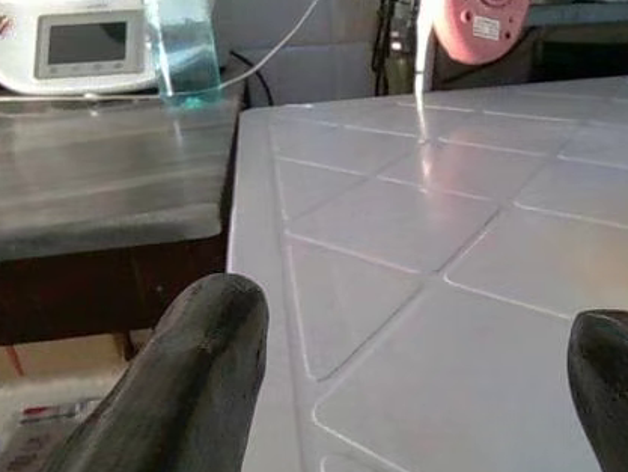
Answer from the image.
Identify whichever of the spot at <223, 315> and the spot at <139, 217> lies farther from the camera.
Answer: the spot at <139, 217>
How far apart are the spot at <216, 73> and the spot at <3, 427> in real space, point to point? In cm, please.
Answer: around 66.5 cm
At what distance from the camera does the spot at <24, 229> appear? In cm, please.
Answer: around 42.2 cm
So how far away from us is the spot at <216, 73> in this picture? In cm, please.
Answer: around 73.6 cm
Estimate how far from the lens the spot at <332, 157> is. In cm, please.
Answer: around 51.0 cm
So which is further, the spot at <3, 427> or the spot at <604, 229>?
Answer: the spot at <3, 427>
